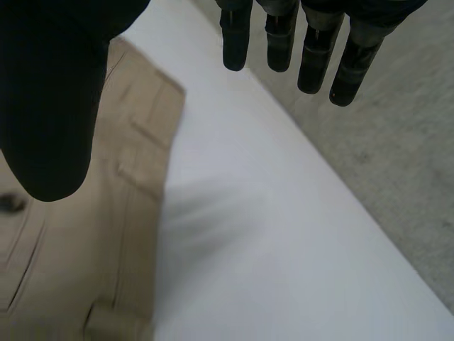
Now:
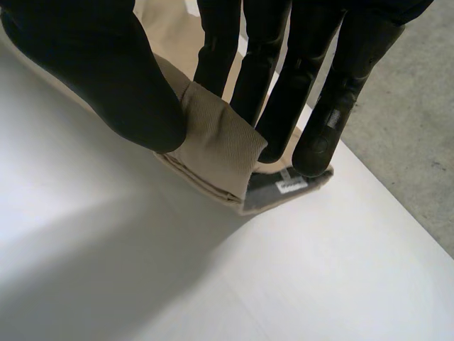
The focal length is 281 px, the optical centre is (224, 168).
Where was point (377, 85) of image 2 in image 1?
[388, 139]
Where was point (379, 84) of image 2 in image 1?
[389, 138]
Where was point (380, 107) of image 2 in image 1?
[390, 161]
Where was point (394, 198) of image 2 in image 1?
[402, 256]
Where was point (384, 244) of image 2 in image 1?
[385, 307]
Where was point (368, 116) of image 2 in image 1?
[377, 168]
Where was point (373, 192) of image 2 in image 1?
[378, 248]
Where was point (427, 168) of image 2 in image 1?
[437, 227]
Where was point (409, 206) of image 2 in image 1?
[418, 265]
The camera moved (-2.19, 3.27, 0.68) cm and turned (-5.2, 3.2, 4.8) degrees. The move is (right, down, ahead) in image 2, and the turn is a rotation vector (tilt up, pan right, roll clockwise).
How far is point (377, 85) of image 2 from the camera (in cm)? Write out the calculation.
Same point in image 1: (388, 139)
Lens distortion: small
Corrected for the turn = (388, 139) rotated by (5.2, -3.2, -4.8) degrees = (366, 101)
Parallax in y = 101 - 85 = 16 px
Pixels from centre = 101 - 168 = -67 px
Depth = (focal length * move down - pixels from centre * move ahead) / parallax = (281 * 3.27 - (-67) * 0.68) / 16 = (918.87 - (-45.56)) / 16 = 964.43 / 16 = 60.3 cm
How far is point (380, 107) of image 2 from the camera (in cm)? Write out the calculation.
Same point in image 1: (390, 161)
Lens distortion: small
Corrected for the turn = (390, 161) rotated by (5.2, -3.2, -4.8) degrees = (369, 123)
Parallax in y = 123 - 107 = 16 px
Pixels from centre = 123 - 168 = -45 px
Depth = (focal length * move down - pixels from centre * move ahead) / parallax = (281 * 3.27 - (-45) * 0.68) / 16 = (918.87 - (-30.6)) / 16 = 949.47 / 16 = 59.3 cm
